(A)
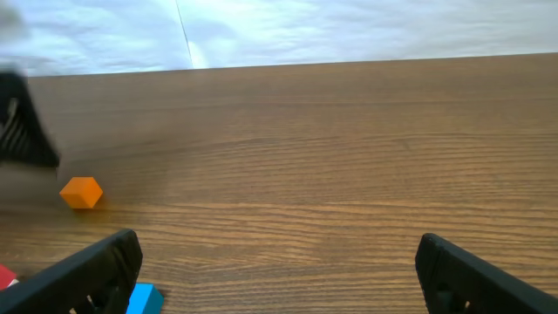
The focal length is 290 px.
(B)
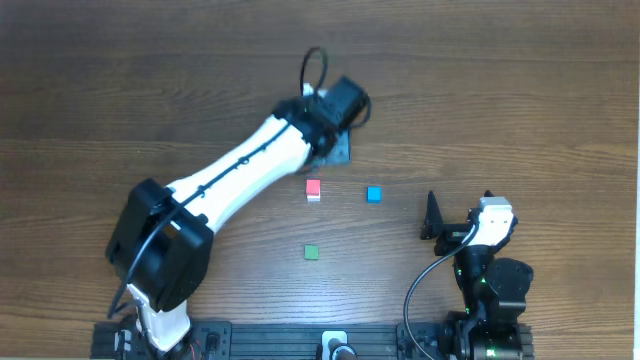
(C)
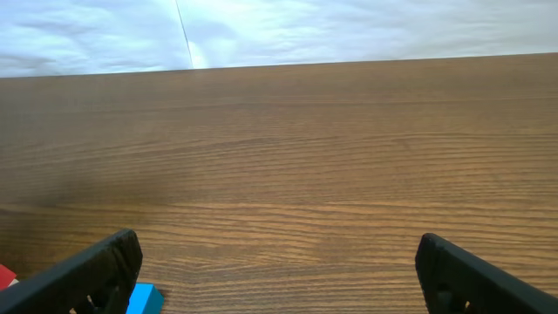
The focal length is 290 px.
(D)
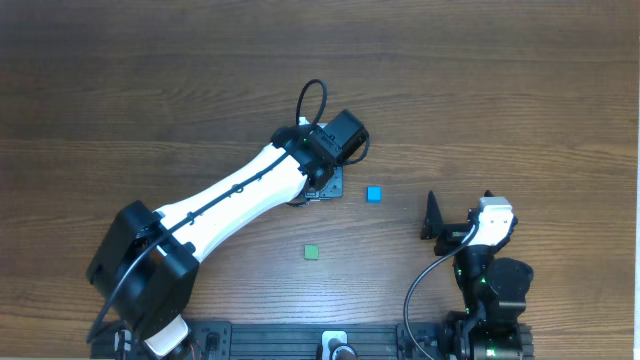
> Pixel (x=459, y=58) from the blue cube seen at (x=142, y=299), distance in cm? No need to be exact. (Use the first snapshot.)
67 centimeters
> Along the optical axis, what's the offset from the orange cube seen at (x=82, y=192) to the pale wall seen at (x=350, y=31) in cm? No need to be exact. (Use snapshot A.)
24 centimeters
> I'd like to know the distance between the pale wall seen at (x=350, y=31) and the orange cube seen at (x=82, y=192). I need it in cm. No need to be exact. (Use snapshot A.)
52 centimeters
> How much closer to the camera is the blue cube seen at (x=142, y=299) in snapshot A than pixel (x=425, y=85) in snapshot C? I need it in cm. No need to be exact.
28 centimeters
